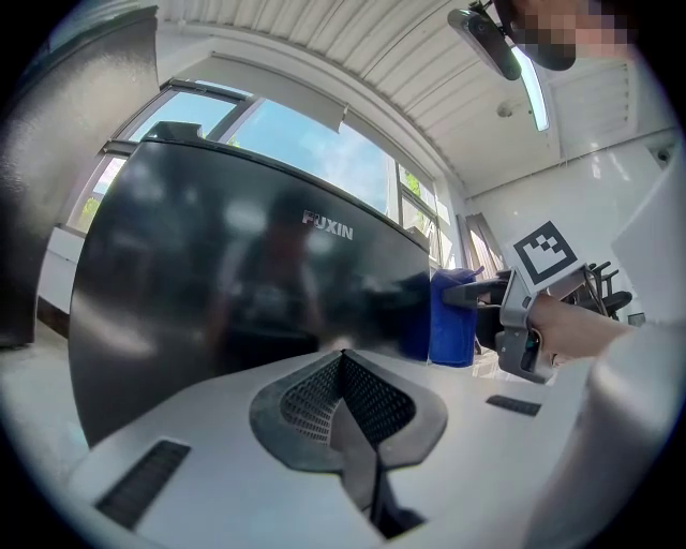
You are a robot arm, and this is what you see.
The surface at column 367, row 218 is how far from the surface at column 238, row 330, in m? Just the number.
0.162
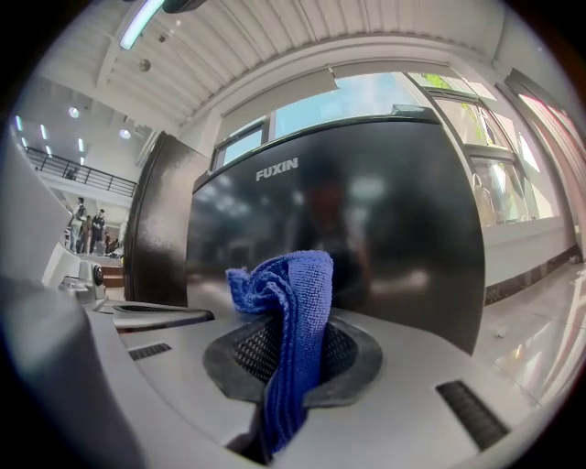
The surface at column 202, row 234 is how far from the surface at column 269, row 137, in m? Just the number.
1.455
